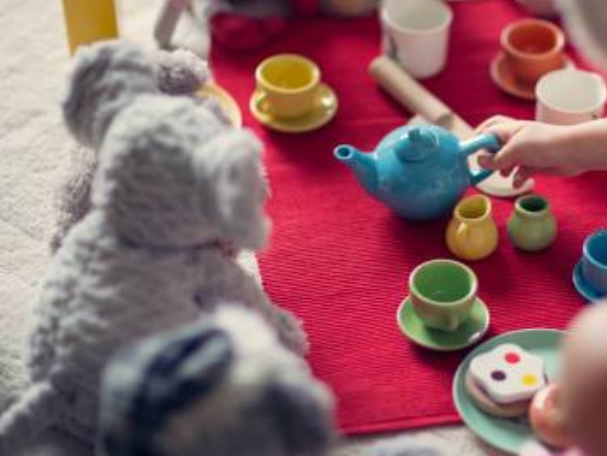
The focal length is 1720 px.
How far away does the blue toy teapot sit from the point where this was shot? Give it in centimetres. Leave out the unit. 142
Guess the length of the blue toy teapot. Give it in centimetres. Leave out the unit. 13
